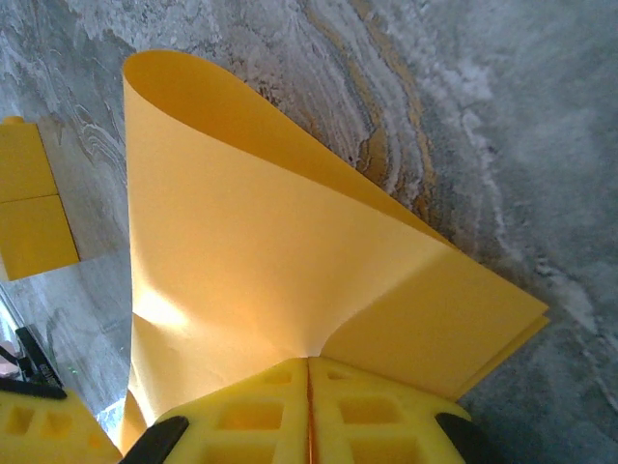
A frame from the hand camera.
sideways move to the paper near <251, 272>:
Left by 1.5cm.
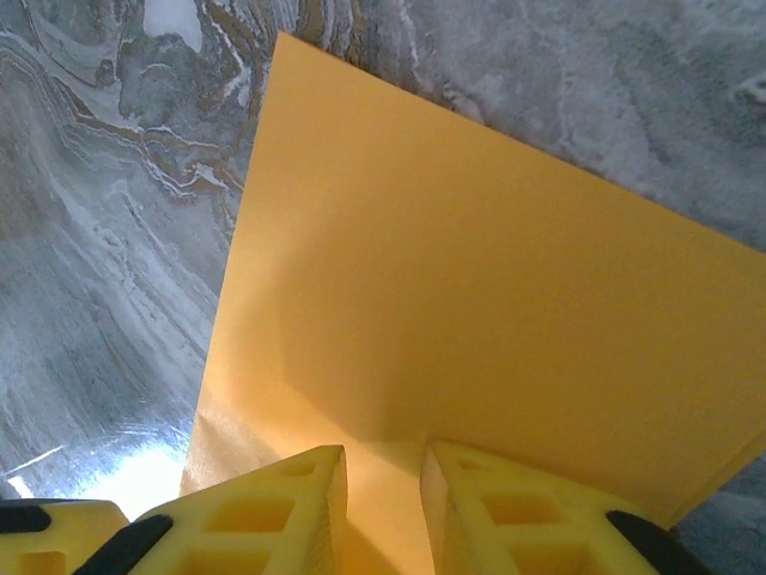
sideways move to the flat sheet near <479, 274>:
Right by 1.4cm.
